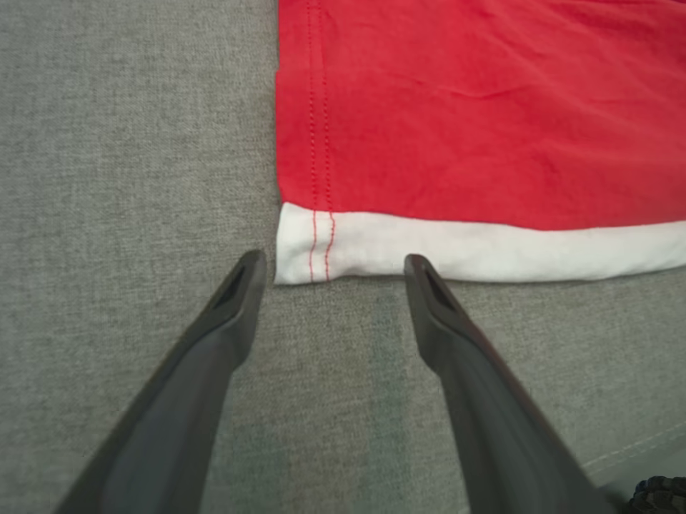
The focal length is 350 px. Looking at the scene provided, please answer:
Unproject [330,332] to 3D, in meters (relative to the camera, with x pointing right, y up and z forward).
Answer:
(-0.004, -0.022, 0.103)

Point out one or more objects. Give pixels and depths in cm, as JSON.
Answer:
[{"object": "shorts", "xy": [509, 106], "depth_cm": 13.4}]

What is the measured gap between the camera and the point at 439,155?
4.74 inches

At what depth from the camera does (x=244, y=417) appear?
0.303ft

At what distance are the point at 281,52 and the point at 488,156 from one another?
0.084m

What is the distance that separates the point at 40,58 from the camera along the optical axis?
10.4cm

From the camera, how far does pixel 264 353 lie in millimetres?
97

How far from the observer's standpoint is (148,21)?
11.9 centimetres

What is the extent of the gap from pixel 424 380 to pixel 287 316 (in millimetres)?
45

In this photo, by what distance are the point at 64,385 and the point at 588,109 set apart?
0.661ft

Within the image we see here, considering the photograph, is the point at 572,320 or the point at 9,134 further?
the point at 572,320

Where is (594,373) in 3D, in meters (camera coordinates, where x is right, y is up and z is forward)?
(0.087, -0.040, 0.124)

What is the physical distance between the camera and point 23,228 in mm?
89

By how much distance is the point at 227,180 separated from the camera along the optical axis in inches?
4.22

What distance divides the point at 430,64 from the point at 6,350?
0.529 feet

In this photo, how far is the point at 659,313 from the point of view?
0.447ft
